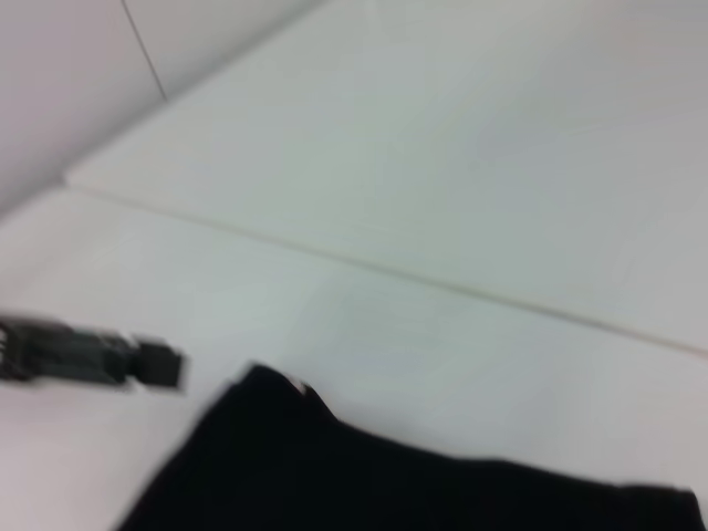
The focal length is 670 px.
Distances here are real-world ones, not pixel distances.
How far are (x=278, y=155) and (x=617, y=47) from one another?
0.336 metres

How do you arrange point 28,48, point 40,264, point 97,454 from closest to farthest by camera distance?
1. point 97,454
2. point 40,264
3. point 28,48

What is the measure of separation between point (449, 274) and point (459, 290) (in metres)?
0.017

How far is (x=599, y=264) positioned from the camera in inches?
16.06

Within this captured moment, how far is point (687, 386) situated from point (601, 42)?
435 millimetres

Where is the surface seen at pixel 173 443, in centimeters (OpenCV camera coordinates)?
(-10.6, 9.9, 38.0)

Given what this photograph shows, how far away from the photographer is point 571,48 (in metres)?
0.661

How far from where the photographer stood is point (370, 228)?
500 millimetres

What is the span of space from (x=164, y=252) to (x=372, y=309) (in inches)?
8.22

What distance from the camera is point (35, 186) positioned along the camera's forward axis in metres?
0.747

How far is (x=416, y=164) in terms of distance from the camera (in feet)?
1.831

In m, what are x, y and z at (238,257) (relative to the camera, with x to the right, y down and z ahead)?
(-0.094, -0.008, 0.514)

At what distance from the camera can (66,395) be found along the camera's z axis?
0.436 metres

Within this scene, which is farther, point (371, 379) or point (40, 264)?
point (40, 264)

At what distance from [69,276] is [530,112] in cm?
41.1

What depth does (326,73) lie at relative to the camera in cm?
76.7

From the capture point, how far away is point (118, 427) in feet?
1.314

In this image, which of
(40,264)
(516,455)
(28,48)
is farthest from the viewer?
(28,48)

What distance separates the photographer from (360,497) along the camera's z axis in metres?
0.313

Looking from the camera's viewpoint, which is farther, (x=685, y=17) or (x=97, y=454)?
(x=685, y=17)

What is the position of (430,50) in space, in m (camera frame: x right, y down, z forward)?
(0.077, -0.241, 0.747)

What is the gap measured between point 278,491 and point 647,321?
0.700 ft
